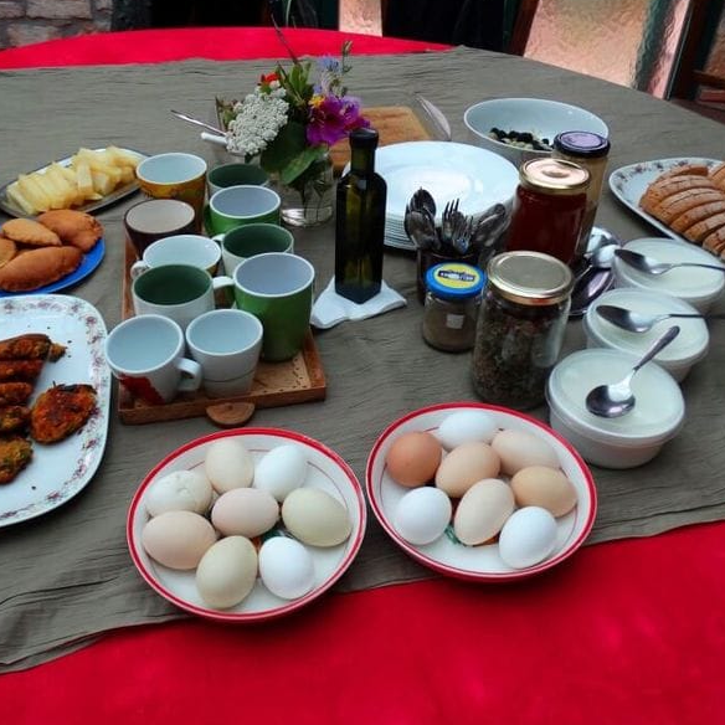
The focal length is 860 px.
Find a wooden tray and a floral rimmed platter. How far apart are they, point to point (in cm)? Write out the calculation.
Wooden tray: at (221, 410), depth ≈ 85.7 cm
Floral rimmed platter: at (47, 459), depth ≈ 80.1 cm
Gap across the image ≈ 16.1 cm
Depth gap = 85.7 − 80.1 = 5.6 cm
Total distance = √(gap across the image² + depth gap²) = √(16.1² + 5.6²) = 17.0 cm
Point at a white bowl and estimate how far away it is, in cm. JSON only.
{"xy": [479, 554], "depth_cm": 71.5}
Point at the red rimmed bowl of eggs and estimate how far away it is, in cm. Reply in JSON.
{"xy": [246, 523], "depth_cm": 71.0}
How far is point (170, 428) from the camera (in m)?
0.851
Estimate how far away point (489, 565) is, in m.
0.705
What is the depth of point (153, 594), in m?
0.700
